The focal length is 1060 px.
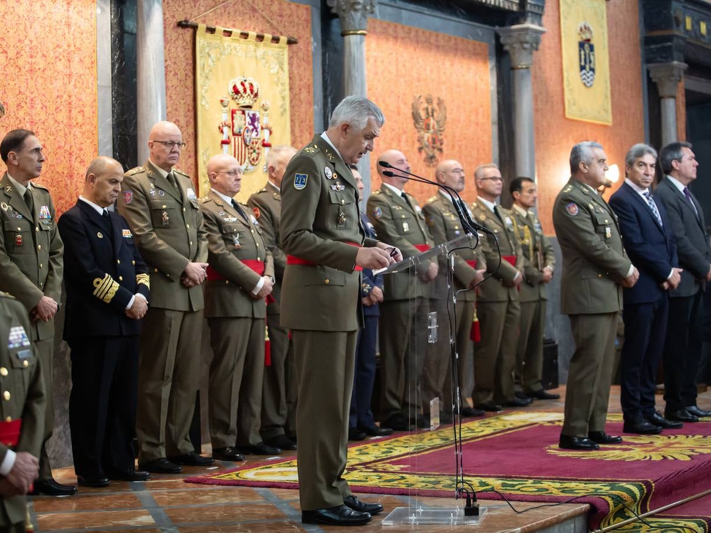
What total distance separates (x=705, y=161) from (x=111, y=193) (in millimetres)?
9299

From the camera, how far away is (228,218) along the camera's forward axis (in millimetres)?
5452

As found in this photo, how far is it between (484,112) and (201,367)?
3864mm

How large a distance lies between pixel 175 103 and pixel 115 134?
1.78 feet

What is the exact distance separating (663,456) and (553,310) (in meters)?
4.45

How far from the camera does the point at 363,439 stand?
583 cm

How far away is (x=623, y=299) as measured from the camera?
18.4 ft

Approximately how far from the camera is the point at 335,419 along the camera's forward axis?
3546mm

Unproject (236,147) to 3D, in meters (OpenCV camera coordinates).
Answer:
(-0.73, -0.73, 6.53)

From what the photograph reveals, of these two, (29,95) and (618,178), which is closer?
(29,95)

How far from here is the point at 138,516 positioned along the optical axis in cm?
388

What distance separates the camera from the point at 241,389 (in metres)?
5.49

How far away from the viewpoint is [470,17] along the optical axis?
8662 mm

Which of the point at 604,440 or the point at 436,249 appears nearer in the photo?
the point at 436,249

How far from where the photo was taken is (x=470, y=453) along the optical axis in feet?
17.0

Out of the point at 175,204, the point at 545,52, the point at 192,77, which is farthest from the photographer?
the point at 545,52

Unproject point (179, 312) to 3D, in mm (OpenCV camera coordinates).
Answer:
(-838, 219, 5044)

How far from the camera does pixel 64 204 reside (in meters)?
5.49

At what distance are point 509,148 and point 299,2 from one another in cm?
256

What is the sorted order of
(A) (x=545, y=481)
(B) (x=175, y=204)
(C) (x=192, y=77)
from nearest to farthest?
(A) (x=545, y=481) < (B) (x=175, y=204) < (C) (x=192, y=77)

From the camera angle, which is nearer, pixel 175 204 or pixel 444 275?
pixel 444 275

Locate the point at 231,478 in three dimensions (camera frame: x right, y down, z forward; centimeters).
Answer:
(-54, 93, 462)

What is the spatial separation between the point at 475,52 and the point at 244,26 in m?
2.64
